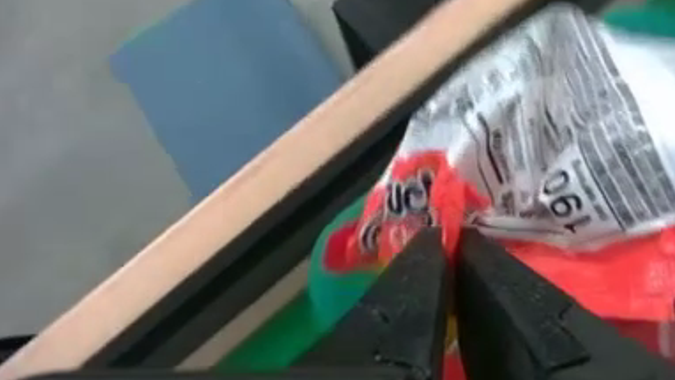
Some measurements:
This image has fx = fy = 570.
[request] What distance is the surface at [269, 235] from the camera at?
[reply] 21.5 centimetres.
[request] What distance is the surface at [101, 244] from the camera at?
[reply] 113.5 centimetres.
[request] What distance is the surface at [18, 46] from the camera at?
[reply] 120.4 centimetres.
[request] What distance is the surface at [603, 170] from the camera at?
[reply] 9.5 centimetres.
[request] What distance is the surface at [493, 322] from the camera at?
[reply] 7.5 centimetres.
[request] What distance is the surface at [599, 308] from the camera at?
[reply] 8.9 centimetres.
